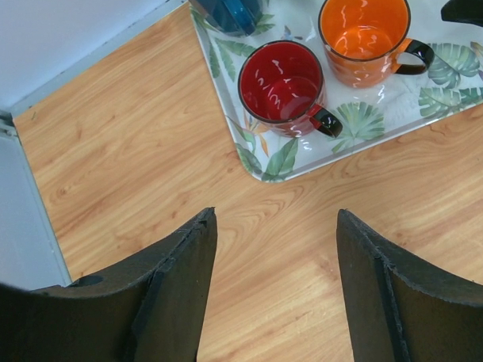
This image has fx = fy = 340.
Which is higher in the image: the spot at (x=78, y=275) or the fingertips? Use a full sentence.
In the image, the fingertips appear higher than the spot at (x=78, y=275).
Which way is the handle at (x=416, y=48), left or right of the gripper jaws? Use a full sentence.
From the hand's current position, the handle at (x=416, y=48) is to the right.
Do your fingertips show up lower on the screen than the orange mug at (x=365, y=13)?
Yes.
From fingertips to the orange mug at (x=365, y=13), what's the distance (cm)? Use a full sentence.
The gap from the gripper tips to the orange mug at (x=365, y=13) is around 30.8cm.
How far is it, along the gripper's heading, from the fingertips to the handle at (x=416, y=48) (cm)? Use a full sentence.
Counting only the direction the gripper points, the handle at (x=416, y=48) is ahead of the jaw tips by 23.4cm.
